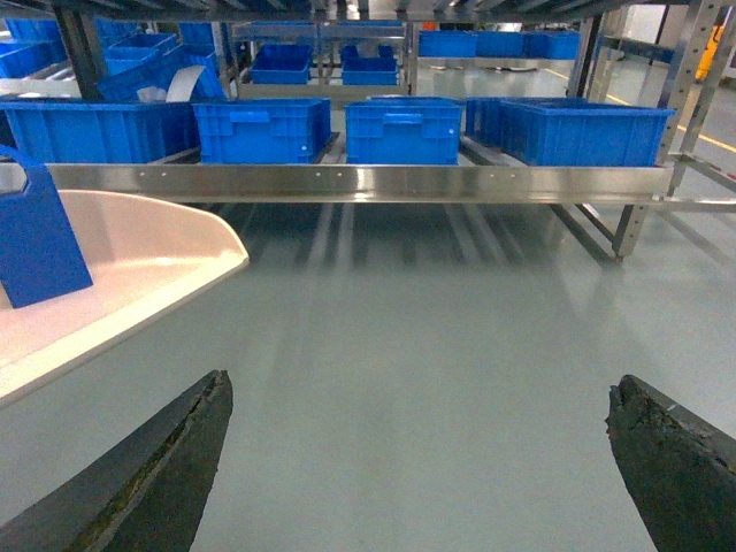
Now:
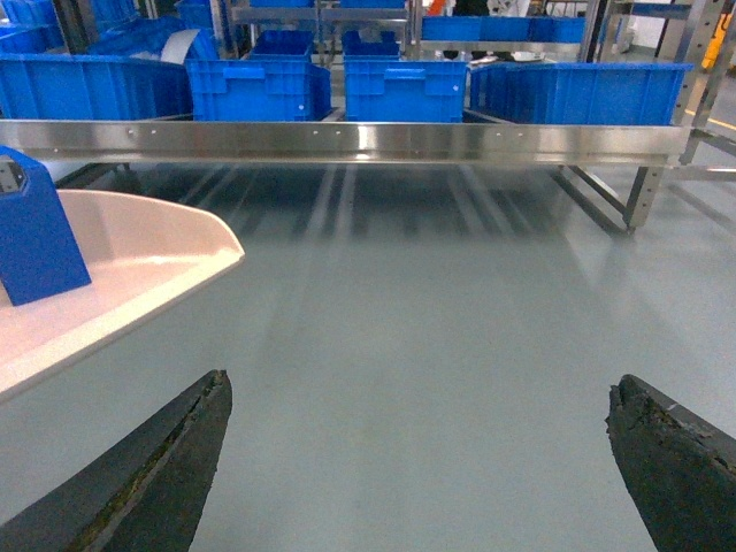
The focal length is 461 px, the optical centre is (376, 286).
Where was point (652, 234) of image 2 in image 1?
[639, 261]
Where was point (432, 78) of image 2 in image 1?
[429, 122]
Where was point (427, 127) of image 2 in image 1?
[424, 168]
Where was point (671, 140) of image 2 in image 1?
[655, 181]
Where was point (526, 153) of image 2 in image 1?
[518, 192]
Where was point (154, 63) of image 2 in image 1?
[163, 105]
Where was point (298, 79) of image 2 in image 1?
[301, 122]
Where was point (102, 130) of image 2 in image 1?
[115, 173]
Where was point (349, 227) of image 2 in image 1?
[349, 254]
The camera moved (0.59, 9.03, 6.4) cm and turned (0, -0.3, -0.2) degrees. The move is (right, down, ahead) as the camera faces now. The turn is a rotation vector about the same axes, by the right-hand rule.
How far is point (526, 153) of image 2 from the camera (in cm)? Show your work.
In image 1: (518, 192)
Lens distortion: small
Corrected for the turn = (518, 192) rotated by (0, 0.3, 0.2) degrees = (521, 192)
Shift in y = 192 - 153 = 39 px
Pixels from centre = 192 - 286 = -94 px
Depth = (focal length * move down - pixels from centre * move ahead) / shift = (461 * 9.03 - (-94) * 6.4) / 39 = (4162.83 - (-601.6)) / 39 = 4764.43 / 39 = 122.2 cm
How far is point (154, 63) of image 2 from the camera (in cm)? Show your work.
In image 1: (163, 105)
Lens distortion: small
Corrected for the turn = (163, 105) rotated by (0, 0.3, 0.2) degrees = (167, 105)
Shift in y = 105 - 63 = 42 px
Pixels from centre = 105 - 286 = -181 px
Depth = (focal length * move down - pixels from centre * move ahead) / shift = (461 * 9.03 - (-181) * 6.4) / 42 = (4162.83 - (-1158.4)) / 42 = 5321.23 / 42 = 126.7 cm
